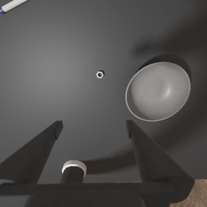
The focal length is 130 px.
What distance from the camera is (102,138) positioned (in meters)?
0.42

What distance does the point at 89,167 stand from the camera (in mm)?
492

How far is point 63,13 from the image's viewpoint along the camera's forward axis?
270 millimetres

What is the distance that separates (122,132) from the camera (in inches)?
16.18

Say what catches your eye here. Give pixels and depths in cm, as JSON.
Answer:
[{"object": "bowl", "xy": [157, 91], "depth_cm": 34.0}, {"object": "nut", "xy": [99, 76], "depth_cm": 32.4}, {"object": "pen", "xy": [10, 5], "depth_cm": 25.9}]

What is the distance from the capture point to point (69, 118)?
39.0cm

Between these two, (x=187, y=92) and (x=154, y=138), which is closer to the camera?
(x=187, y=92)

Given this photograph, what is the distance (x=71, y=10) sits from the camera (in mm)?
267

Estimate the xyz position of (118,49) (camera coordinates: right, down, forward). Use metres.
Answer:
(0.038, -0.128, 0.299)

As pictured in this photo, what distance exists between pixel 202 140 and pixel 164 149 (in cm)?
12.8

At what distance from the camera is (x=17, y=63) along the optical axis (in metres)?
0.32

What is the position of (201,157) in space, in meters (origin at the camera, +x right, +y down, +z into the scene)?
(0.363, 0.197, 0.456)

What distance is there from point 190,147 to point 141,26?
42.6cm

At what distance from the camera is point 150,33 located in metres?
0.28

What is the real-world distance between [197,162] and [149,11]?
1.746 feet

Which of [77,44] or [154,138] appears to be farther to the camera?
[154,138]

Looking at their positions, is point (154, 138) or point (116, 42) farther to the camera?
point (154, 138)

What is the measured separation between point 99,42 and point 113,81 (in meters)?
0.10
